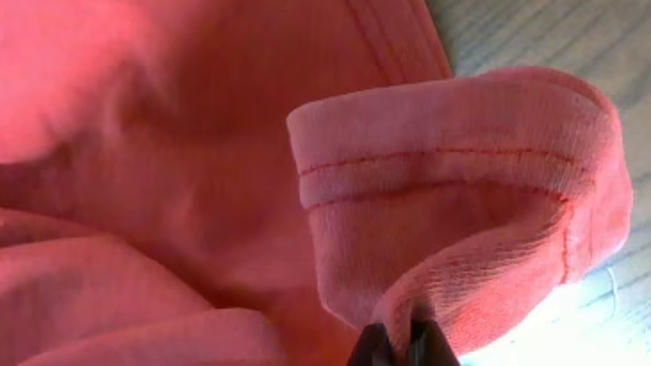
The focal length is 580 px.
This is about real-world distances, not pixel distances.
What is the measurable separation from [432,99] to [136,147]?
0.436ft

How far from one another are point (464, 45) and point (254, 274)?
0.397 feet

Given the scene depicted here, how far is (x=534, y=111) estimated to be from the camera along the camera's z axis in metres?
0.113

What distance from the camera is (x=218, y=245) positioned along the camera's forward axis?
23.3cm

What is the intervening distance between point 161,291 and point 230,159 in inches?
2.16

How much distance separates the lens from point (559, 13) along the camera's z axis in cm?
20.4

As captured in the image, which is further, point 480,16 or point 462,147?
point 480,16

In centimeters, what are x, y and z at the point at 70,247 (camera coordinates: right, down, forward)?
(-9.1, 2.3, 22.3)

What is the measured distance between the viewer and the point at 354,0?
20.0 centimetres

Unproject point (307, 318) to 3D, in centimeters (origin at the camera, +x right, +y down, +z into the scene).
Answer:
(-0.6, 5.5, 24.1)

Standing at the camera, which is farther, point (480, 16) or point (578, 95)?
point (480, 16)

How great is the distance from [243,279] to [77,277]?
59mm

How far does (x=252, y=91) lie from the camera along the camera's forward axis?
0.213 metres

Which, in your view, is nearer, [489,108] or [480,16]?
[489,108]

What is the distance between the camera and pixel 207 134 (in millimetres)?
219

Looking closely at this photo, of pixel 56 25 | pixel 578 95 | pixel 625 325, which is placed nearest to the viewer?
pixel 578 95

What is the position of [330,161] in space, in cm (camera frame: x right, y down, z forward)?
(0.2, -0.5, 13.1)

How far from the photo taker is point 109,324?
0.224 meters

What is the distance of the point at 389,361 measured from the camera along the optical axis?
79mm

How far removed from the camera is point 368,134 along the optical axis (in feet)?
0.418

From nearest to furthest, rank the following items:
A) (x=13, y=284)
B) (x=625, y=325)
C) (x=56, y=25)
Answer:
(x=56, y=25)
(x=13, y=284)
(x=625, y=325)

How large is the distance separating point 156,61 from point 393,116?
0.114m

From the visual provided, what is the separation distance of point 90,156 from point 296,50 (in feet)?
0.276
